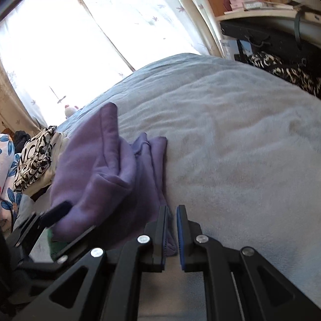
(1) Given point <254, 187> and the bed @ <257, 158>, return the one farther from the camera.
Solution: The bed @ <257, 158>.
(2) Compared to point <209, 120>, how much farther from the lens is point <175, 79> (centimetres)?
Solution: 26.4 centimetres.
(3) Please report the distance between the lens and point <232, 192>. Measure in centimetres.
Solution: 19.2 centimetres.
(4) Need the farther of point <194, 261> and point <74, 217> from the camera.
Solution: Point <74, 217>.
(5) How far back from the lens is point <82, 110> (centimetres)?
Solution: 104.8 centimetres.
